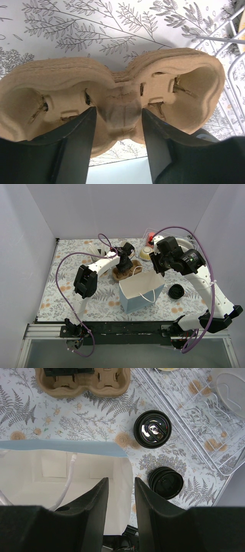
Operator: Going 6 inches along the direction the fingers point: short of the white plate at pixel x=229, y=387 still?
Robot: yes
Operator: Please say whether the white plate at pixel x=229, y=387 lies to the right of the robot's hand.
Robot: yes
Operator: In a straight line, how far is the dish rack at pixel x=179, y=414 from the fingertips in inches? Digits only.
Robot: 15.0
